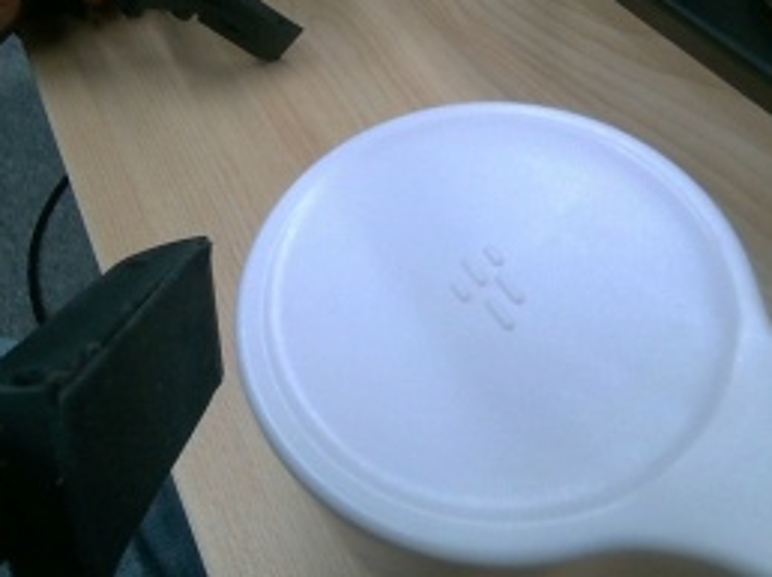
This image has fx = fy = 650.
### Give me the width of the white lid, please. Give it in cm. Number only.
5.6

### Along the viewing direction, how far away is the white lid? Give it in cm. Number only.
7.4

